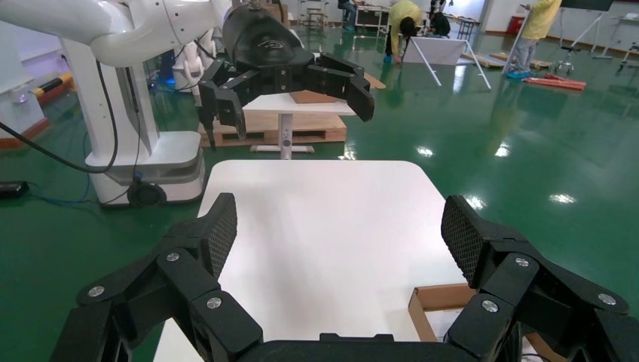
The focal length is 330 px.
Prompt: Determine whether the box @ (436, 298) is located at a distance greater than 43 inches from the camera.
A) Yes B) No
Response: B

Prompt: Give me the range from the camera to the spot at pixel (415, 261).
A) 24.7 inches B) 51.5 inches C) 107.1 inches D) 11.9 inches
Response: A

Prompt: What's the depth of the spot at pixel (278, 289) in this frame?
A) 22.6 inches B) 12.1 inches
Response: A

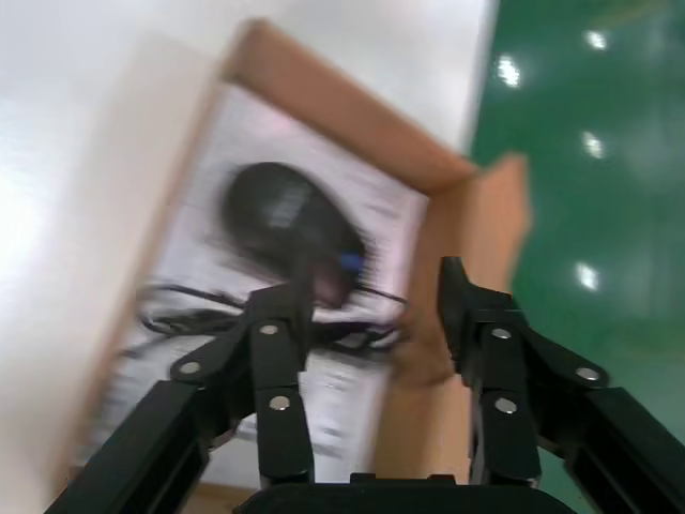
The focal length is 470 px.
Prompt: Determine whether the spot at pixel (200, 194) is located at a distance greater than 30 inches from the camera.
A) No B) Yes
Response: A

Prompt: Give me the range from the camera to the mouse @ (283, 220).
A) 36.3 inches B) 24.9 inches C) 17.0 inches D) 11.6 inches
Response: D

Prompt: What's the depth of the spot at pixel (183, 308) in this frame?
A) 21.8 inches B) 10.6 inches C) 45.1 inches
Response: B

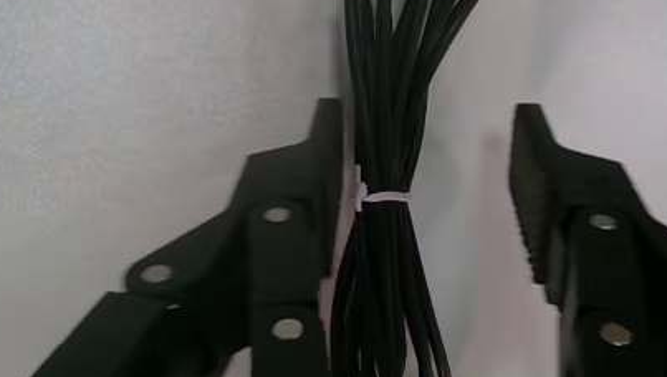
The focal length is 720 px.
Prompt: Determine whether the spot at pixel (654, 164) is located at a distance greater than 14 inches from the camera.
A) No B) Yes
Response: A

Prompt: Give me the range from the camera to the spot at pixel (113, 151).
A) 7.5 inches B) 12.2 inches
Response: A

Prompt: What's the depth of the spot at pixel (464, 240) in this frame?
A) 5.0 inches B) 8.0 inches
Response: B

